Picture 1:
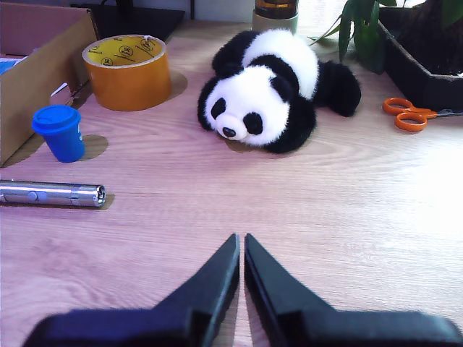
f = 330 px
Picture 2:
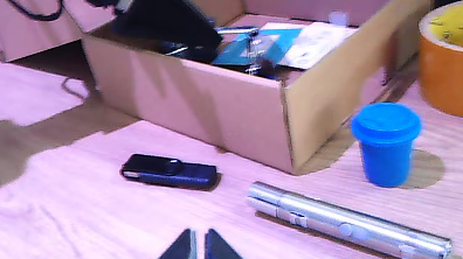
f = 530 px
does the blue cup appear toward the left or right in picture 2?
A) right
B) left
A) right
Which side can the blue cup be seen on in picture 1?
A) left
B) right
A) left
